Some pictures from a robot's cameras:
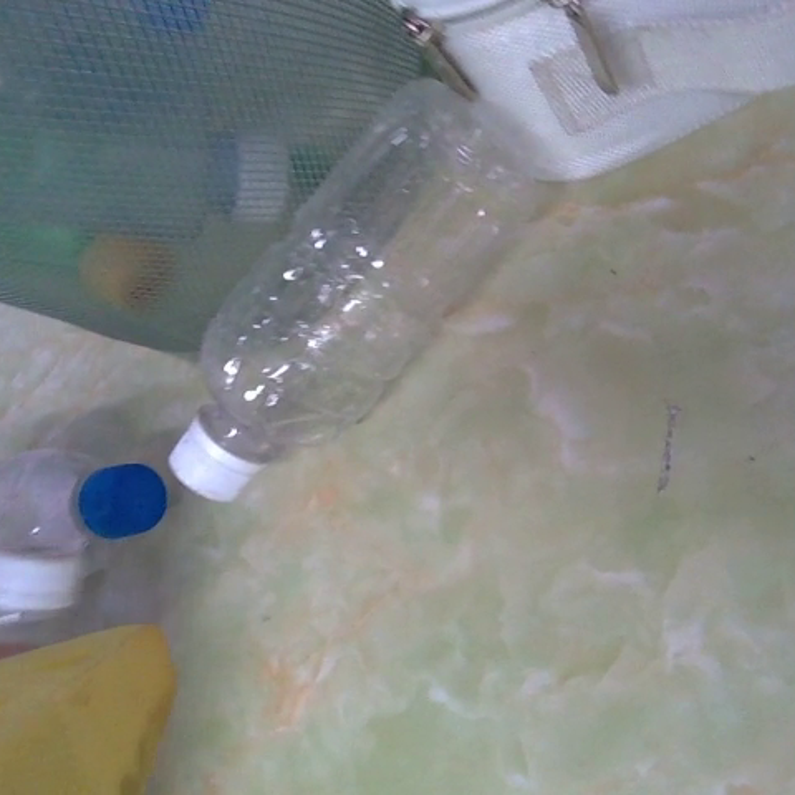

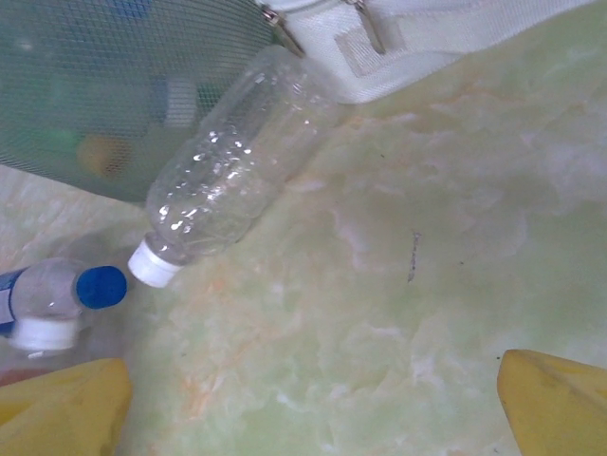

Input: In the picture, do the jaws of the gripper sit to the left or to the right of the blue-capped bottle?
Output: right
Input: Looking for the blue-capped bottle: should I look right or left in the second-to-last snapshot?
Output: left
